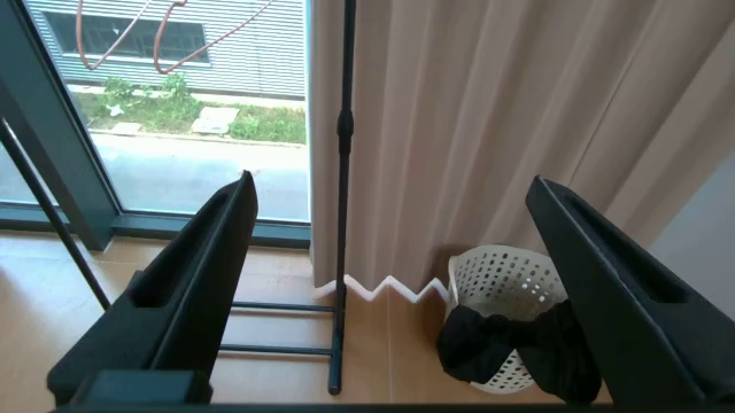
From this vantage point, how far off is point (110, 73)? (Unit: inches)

46.0 in

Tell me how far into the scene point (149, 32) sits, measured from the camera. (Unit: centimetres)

108.0 cm

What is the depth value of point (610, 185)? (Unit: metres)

1.087 m

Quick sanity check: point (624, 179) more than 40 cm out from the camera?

Yes

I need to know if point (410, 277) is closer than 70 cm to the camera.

No

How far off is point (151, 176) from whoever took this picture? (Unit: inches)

56.7 in

